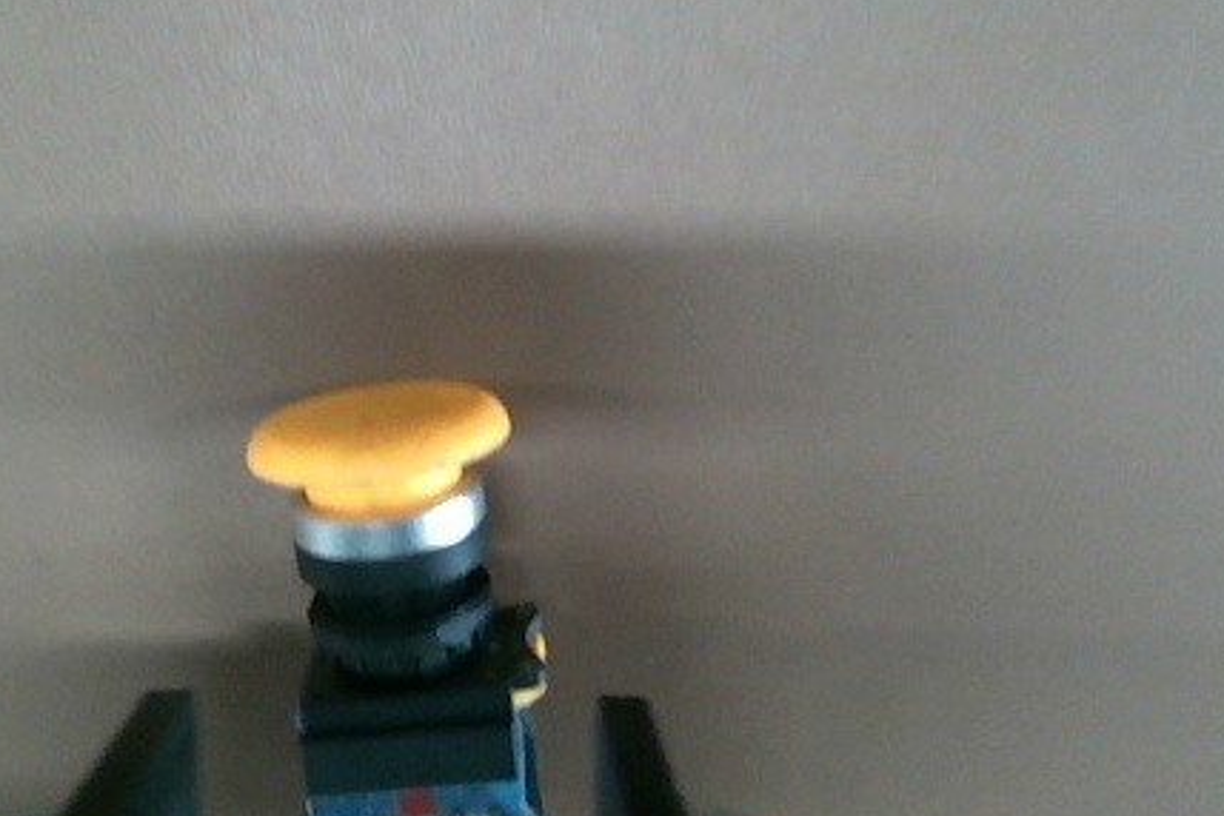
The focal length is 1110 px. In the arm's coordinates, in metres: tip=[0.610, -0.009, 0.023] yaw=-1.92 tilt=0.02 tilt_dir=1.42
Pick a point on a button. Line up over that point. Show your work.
Button: pixel (398, 617)
Going straight down, the gripper lands at: (402, 754)
Offset right in the picture ≈ 0.000 m
Offset up in the picture ≈ 0.020 m
Picture right, in the arm's axes = (cos(yaw), sin(yaw)) = (cos(-1.92), sin(-1.92)) = (-0.342, -0.940)
Picture up, in the arm's axes = (-sin(yaw), cos(yaw)) = (0.940, -0.342)
Move = offset right × picture right + offset up × picture up = 0.000 × (-0.342, -0.940) + 0.020 × (0.940, -0.342) = (0.019, -0.007) m
New position = tip + move = (0.610, -0.009) + (0.019, -0.007) = (0.629, -0.016) m
Distance to move = √(0.019² + (-0.007)²) = 0.02025 m
Lined up to begin with (within 0.02 m)? 0.02025 ≥ 0.02, so no
